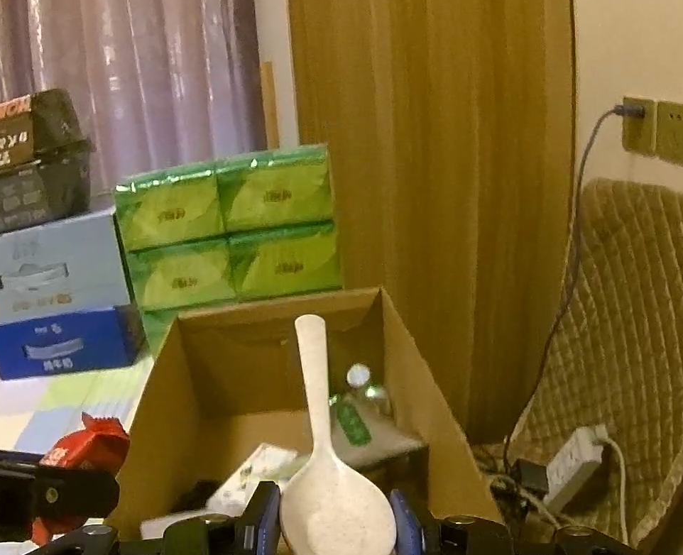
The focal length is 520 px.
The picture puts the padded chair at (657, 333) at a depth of 65.8 cm.
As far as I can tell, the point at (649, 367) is 67.1 cm from the camera.
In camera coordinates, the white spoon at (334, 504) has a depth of 13.8 cm.
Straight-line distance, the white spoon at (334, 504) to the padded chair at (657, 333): 68.7 cm.
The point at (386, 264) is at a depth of 93.2 cm.
